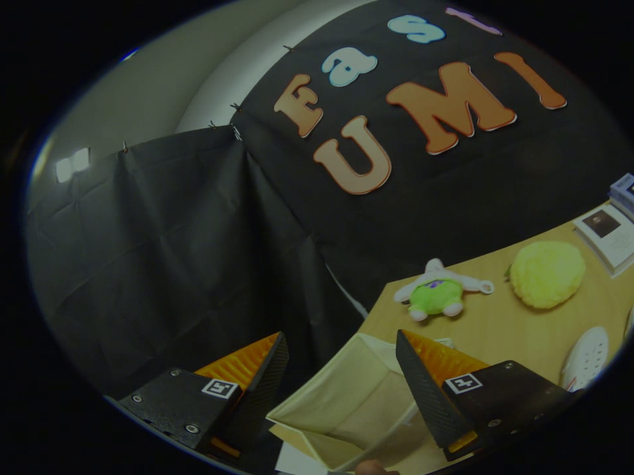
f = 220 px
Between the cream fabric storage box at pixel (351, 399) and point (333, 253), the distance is 76.6 centimeters.
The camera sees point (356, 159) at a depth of 76.1 centimeters.
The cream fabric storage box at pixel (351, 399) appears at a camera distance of 29.2 centimeters.
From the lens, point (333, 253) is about 101.1 centimeters away.
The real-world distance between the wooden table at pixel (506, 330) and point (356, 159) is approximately 77.0 centimeters.
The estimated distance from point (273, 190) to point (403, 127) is 70.2 centimeters.
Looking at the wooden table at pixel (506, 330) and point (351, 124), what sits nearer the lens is the wooden table at pixel (506, 330).
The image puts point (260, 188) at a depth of 104.5 centimeters.
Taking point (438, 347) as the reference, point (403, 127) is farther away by 48.8 centimeters.
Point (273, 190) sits 106.0 centimeters from the camera.
